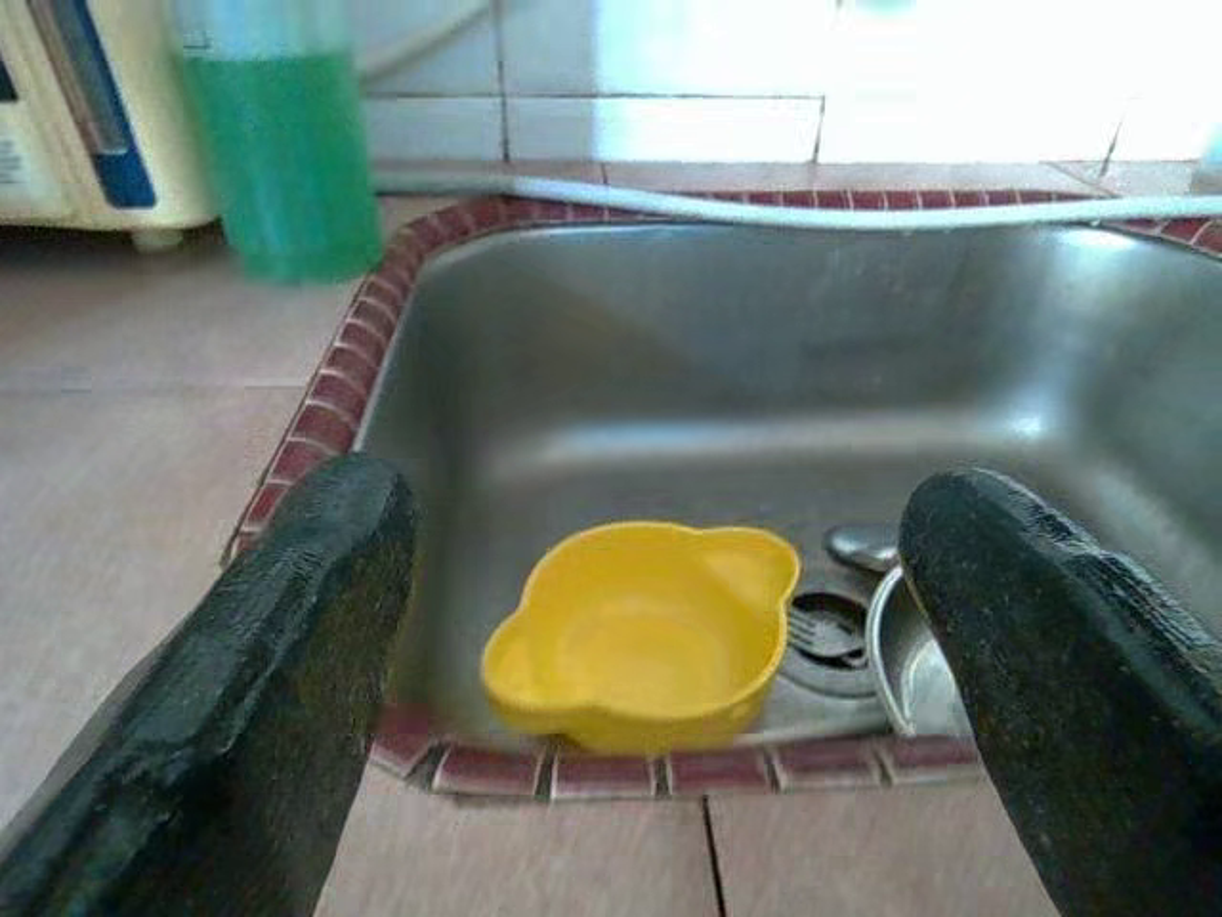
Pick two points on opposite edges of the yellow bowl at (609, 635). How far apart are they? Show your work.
Real size ~ 11.0 cm
Endpoints: (497, 627), (785, 649)
Size in the image = sqrt((785 - 497)**2 + (649 - 627)**2) = 289 px
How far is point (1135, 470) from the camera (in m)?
0.424
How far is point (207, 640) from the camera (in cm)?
6.2
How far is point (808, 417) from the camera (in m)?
0.475
